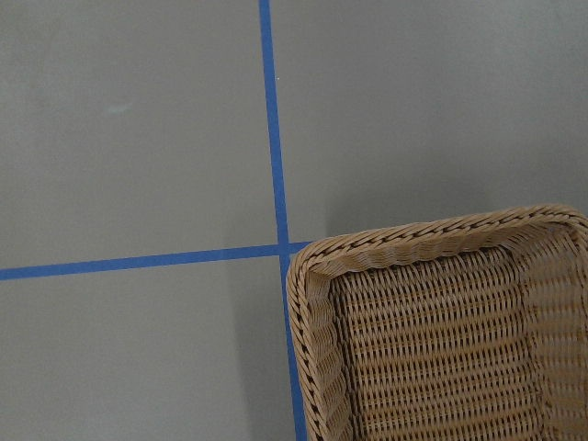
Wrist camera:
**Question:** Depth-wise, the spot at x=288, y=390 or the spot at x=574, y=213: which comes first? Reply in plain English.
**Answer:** Of the spot at x=288, y=390 and the spot at x=574, y=213, the camera is closer to the spot at x=574, y=213.

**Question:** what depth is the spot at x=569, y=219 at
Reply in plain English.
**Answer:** The estimated depth of the spot at x=569, y=219 from the camera is 32.8 centimeters.

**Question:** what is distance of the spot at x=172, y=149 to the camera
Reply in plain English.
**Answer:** The distance between the lens and the spot at x=172, y=149 is 40.4 centimeters.

